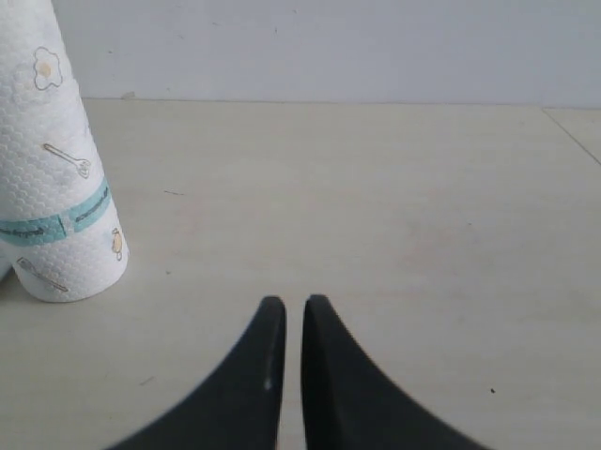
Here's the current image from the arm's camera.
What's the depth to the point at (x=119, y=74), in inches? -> 25.8 in
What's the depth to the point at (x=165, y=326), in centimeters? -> 33.0 cm
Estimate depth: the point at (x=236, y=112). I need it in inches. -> 25.4 in
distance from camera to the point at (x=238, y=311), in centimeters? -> 34.2 cm
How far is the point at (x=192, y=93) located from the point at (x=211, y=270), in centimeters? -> 37.2 cm
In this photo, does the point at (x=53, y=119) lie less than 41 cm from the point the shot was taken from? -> Yes
